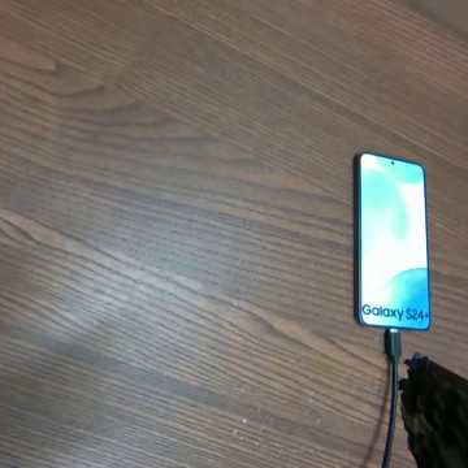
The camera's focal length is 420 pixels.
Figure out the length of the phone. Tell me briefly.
Roughly 15.8 cm.
